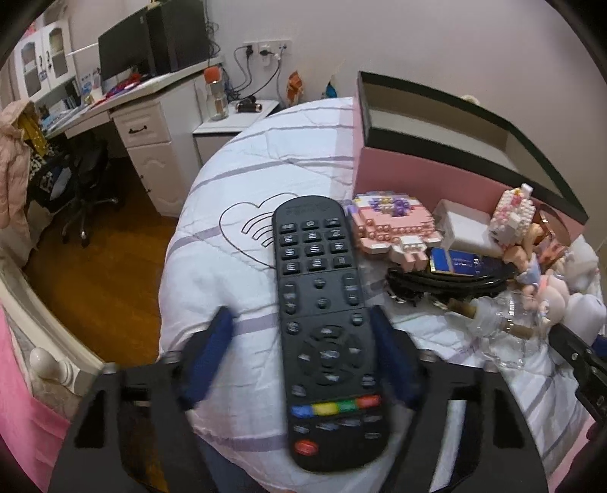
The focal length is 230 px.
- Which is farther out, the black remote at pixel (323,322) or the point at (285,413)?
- the black remote at pixel (323,322)
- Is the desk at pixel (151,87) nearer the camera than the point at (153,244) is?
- yes
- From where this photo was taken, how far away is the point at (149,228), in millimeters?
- about 1119 mm
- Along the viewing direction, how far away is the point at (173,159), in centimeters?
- about 82.5 cm
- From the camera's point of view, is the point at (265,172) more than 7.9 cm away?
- yes
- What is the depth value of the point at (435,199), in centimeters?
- about 14.4 cm
